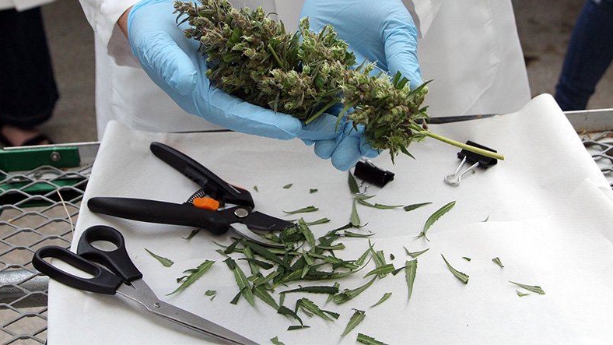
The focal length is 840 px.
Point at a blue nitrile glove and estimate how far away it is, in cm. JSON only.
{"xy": [362, 27], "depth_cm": 79.7}
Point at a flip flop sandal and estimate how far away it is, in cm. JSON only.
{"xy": [25, 144], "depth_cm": 161.9}
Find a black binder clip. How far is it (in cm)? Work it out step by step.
Position in the image: (472, 163)
Opposite edges: (444, 181), (492, 149)
Apparent span = sqrt((492 - 444)^2 + (181 - 149)^2) = 58 px
True span ≈ 5.6 cm
Depth = focal length * true span / apparent span = 840 * 5.6 / 58 = 81.1 cm
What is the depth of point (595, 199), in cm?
73.1
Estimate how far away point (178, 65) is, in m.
0.711
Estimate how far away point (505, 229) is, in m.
0.741
